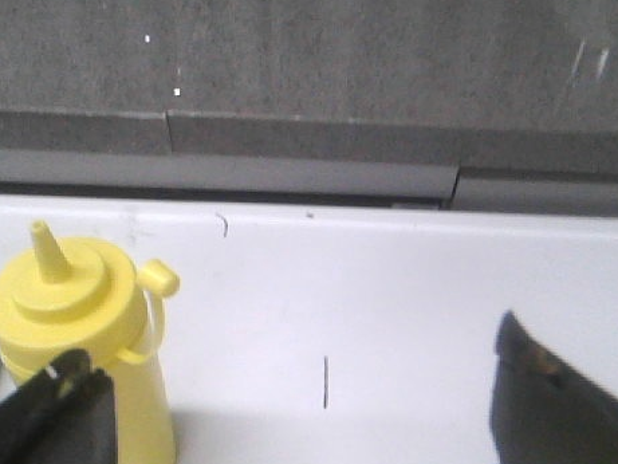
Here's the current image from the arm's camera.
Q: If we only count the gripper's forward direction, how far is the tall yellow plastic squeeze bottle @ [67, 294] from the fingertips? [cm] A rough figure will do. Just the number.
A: 13
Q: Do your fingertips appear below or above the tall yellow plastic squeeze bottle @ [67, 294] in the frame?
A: below
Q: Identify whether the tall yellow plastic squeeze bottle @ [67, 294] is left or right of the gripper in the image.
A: left
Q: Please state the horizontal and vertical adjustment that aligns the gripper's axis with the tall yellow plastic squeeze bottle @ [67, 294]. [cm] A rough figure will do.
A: left 9 / down 5
